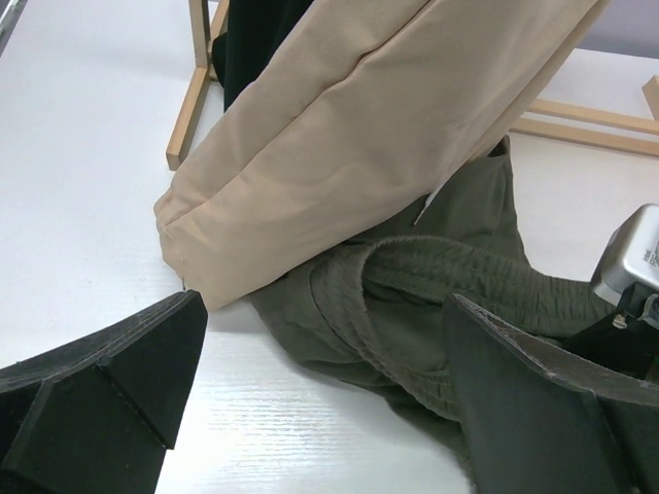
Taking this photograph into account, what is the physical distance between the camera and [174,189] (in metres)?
0.286

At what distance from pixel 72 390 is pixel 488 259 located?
32.0 cm

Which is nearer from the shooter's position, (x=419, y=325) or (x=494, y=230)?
(x=419, y=325)

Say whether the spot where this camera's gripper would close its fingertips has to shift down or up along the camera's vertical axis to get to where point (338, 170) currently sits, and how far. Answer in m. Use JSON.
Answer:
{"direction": "up", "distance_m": 0.055}

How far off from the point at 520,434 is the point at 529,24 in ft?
0.512

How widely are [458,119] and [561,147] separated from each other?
410mm

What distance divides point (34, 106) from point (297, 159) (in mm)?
367

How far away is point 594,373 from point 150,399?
0.097 metres

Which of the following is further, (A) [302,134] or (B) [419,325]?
(B) [419,325]

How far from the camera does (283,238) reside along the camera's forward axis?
0.253 meters

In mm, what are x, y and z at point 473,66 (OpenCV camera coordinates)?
(56, -70, 173)

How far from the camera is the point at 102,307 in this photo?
35.0 cm

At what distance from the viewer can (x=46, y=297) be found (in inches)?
13.65

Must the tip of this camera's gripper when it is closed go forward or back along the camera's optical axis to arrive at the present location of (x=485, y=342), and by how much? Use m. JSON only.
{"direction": "back", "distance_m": 0.046}

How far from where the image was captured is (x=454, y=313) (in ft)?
0.436

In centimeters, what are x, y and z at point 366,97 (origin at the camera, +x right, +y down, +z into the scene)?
(1.5, -6.1, 18.4)

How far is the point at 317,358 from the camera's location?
0.328m

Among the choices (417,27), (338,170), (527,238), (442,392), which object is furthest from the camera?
(527,238)

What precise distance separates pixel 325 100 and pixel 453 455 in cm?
28.1

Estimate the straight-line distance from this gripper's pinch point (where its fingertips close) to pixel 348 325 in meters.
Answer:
0.131

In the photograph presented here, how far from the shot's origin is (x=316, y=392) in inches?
13.48

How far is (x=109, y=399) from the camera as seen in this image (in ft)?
0.294

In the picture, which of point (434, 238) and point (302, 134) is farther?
point (434, 238)

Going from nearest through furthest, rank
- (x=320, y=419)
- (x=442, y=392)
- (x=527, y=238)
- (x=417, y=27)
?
1. (x=417, y=27)
2. (x=442, y=392)
3. (x=320, y=419)
4. (x=527, y=238)

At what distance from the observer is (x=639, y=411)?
0.051 metres

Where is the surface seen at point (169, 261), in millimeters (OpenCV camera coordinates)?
(-113, 11, 316)

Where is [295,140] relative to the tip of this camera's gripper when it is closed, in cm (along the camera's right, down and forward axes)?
(-1.3, -6.7, 5.6)
